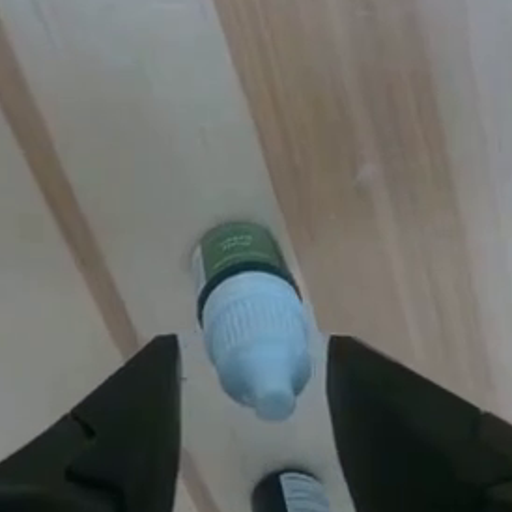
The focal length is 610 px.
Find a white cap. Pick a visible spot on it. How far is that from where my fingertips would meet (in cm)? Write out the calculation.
Where the fingertips would meet: at (255, 356), depth ≈ 10.9 cm
White cap: at (255, 314), depth ≈ 10.5 cm
Ahead = object depth - fingertip depth = 10.5 - 10.9 = -0.4 cm
Right of the fingertips ≈ 0.0 cm
Down from the fingertips ≈ -0.8 cm
Distance = sqrt(ahead^2 + right^2 + down^2) = sqrt((-0.4)^2 + 0.0^2 + (-0.8)^2) = 0.9 cm
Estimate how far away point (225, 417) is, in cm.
14.9
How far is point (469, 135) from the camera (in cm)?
12.2
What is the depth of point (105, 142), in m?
0.120
